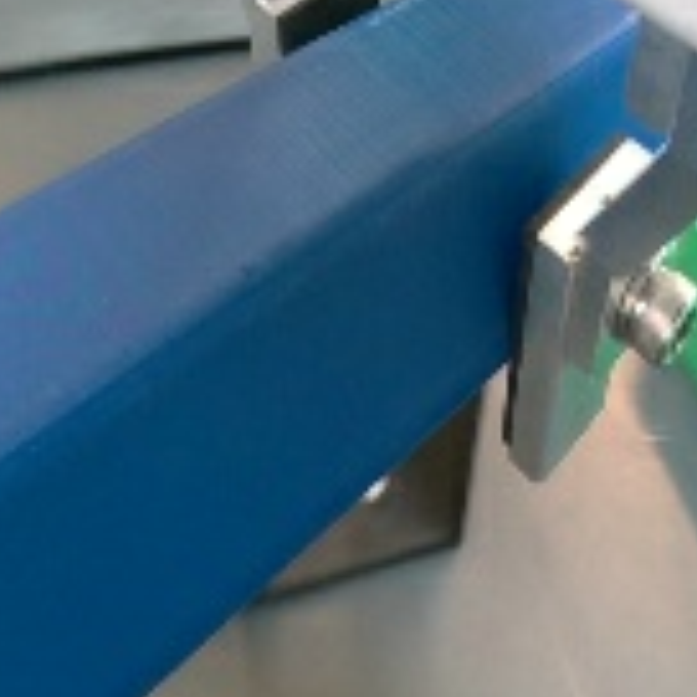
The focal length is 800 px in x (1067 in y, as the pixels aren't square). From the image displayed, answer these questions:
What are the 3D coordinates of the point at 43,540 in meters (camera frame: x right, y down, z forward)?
(-0.031, 0.015, 0.083)

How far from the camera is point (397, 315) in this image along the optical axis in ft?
0.356

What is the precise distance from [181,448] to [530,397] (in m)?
0.058

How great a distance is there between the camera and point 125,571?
90 millimetres

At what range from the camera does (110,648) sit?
0.302 ft

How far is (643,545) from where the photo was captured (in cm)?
31.2

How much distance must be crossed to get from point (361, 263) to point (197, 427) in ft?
0.084

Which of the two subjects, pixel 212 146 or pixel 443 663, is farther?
pixel 443 663

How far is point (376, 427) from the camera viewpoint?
0.113 metres

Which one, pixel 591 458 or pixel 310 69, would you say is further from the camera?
pixel 591 458

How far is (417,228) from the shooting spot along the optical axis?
106mm

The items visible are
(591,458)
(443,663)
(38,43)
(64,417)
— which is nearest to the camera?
(64,417)

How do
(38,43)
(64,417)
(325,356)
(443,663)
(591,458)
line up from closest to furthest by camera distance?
(64,417), (325,356), (443,663), (591,458), (38,43)

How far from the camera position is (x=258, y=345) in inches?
3.71

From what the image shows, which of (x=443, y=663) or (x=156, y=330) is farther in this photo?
(x=443, y=663)

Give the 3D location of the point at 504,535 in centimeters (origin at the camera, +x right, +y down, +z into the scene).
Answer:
(6.3, 5.6, 31.4)

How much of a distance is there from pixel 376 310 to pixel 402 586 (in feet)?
0.686

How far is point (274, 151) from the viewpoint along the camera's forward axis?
107 mm

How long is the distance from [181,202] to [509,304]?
0.052 meters

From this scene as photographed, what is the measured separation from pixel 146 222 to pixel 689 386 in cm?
31.8

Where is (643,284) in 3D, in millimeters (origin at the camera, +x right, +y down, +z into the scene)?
(40, -6, 107)

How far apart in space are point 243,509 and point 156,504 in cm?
1.3

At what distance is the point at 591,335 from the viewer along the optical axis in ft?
0.368
